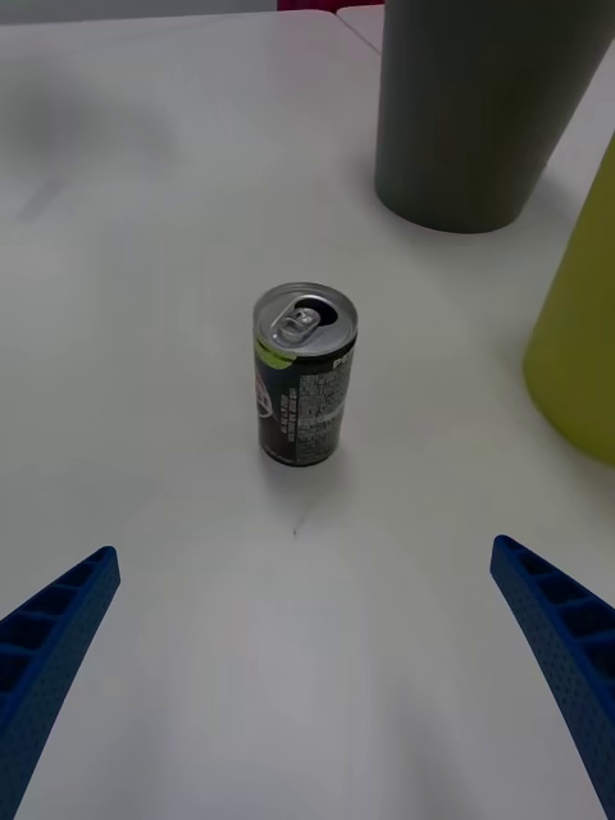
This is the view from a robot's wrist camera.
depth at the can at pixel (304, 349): 24 cm
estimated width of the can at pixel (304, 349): 5 cm
